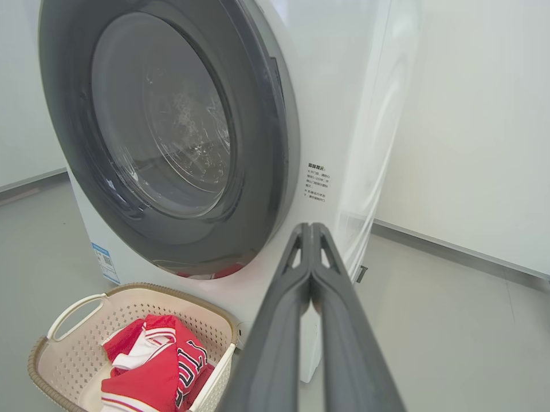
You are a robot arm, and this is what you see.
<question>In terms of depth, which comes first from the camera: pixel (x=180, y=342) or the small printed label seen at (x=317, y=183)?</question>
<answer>small printed label seen at (x=317, y=183)</answer>
